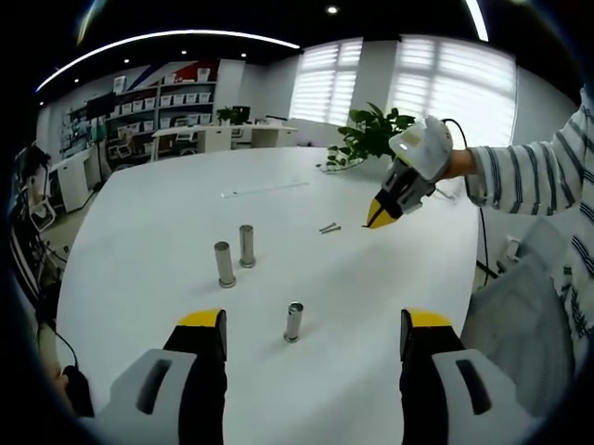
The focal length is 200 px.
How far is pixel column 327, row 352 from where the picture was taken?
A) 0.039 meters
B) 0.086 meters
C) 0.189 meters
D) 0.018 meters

C) 0.189 meters

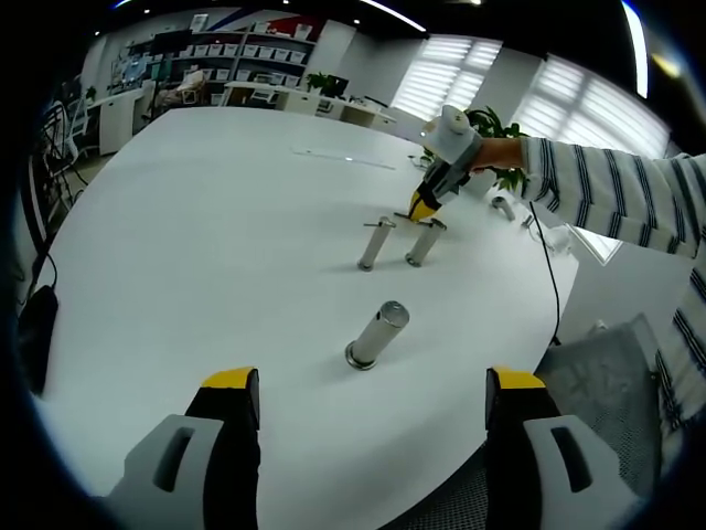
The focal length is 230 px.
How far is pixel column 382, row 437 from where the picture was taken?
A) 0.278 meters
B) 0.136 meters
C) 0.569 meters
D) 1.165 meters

B) 0.136 meters

